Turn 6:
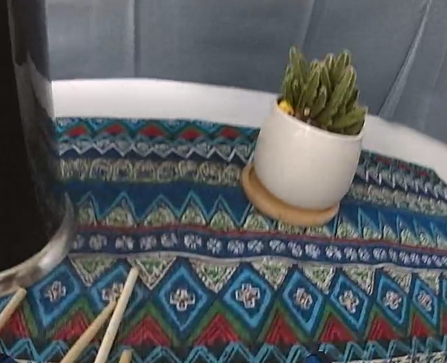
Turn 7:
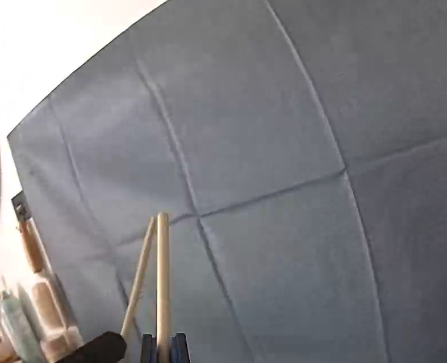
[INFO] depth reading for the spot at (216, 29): 0.43 m
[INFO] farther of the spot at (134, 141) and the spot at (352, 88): the spot at (134, 141)
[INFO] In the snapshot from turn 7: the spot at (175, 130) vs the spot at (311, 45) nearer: the spot at (311, 45)
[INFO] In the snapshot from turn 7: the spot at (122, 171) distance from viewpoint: 0.52 m
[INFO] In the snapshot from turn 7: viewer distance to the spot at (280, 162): 0.42 m
